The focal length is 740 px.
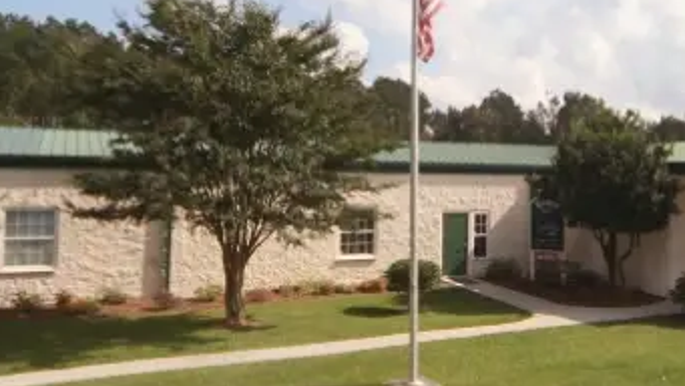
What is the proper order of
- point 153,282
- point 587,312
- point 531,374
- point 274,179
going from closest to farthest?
point 531,374
point 274,179
point 587,312
point 153,282

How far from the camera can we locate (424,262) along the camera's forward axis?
71.4 ft

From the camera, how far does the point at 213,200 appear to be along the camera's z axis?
15.7 m

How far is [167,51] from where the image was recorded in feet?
53.6

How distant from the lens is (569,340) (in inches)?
579

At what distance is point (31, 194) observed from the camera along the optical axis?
20.7 m

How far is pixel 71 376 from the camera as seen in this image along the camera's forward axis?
44.4 ft

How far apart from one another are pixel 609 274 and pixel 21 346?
15298 mm

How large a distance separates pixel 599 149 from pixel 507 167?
5.23m

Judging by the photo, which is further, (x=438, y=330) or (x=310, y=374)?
(x=438, y=330)

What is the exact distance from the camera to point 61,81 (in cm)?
1692

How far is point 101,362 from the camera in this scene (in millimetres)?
14542

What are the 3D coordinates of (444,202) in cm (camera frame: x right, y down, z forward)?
(340, 30, 2405)

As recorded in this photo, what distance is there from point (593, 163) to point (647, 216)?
2.06m

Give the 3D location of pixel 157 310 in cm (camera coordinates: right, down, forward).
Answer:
(-457, 298, 2023)

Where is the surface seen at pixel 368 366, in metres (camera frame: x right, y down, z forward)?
(0.51, 3.04, 13.20)

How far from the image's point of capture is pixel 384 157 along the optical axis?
2336 cm

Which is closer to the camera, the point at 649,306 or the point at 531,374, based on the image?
the point at 531,374

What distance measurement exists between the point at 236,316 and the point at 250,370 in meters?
4.29

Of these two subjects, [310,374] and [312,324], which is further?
[312,324]

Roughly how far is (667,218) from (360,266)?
9.35 m

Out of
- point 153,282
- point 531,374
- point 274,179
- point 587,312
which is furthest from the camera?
point 153,282

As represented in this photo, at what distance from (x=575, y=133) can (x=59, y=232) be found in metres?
14.1
